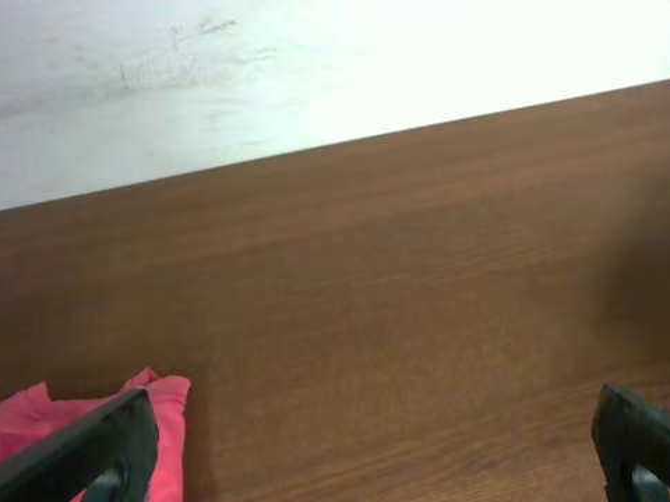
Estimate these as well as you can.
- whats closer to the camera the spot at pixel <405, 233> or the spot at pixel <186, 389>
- Closer: the spot at pixel <186, 389>
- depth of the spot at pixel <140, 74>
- Estimated at 19.8 inches.
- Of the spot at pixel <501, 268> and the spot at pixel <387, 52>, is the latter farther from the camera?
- Yes
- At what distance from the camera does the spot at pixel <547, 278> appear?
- I'd say 16.7 inches.
